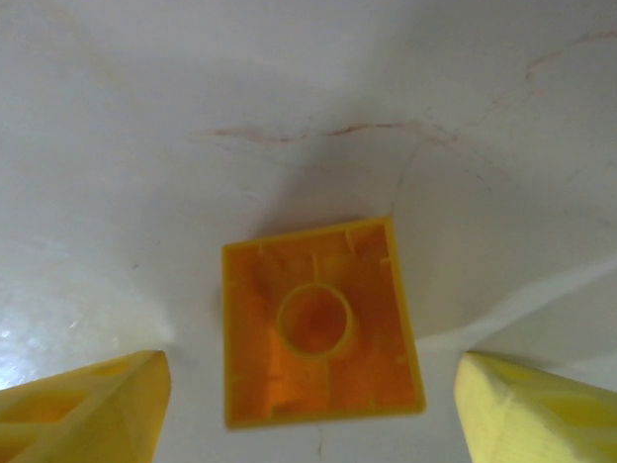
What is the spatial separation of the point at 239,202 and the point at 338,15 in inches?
1.47

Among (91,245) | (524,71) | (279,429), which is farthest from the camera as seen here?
(279,429)

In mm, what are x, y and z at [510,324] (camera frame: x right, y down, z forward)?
(45, 20, 85)

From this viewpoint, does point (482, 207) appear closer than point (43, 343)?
Yes

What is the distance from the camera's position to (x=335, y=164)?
72mm

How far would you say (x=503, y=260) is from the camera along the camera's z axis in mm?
78

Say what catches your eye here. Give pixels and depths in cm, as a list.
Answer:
- upturned brick [315, 325]: 7.5 cm

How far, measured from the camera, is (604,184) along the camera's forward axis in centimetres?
7.0

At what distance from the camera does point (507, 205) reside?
0.239 feet

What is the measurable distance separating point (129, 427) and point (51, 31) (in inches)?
2.89

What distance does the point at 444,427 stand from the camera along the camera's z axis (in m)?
0.10

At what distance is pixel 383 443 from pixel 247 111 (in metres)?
0.09

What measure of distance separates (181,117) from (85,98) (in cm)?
1.8

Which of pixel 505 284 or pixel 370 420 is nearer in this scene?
pixel 505 284

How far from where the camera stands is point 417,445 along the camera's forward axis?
0.11m

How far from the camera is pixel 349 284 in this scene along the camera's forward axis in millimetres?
78

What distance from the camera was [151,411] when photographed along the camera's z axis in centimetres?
8.5

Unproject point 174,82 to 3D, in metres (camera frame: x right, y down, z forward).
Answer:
(-0.023, -0.026, 0.068)
